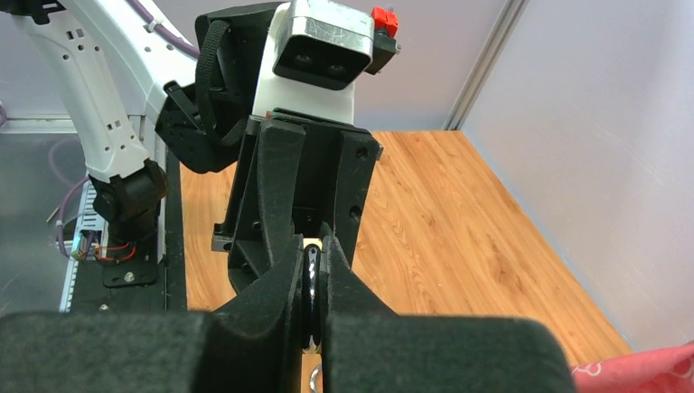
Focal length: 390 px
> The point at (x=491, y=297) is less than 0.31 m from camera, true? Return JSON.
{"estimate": false}
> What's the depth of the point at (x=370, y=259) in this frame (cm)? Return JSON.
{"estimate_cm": 67.5}
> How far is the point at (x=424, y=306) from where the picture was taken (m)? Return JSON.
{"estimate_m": 0.636}
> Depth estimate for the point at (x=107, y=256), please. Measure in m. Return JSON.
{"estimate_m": 0.553}
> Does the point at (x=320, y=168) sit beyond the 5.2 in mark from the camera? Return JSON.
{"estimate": true}
